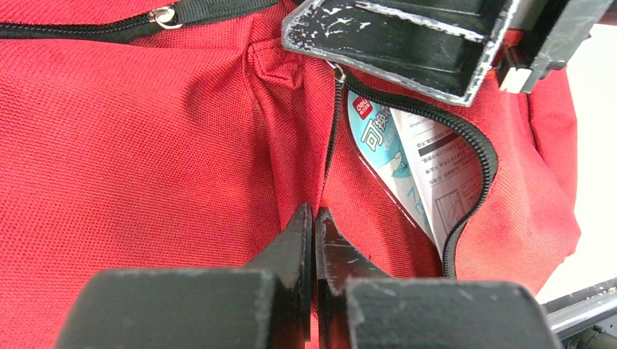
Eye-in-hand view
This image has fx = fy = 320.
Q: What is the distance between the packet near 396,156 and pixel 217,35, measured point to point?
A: Around 0.107 meters
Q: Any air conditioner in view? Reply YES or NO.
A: NO
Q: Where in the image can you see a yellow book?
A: I can't answer that: there isn't a yellow book in the photo.
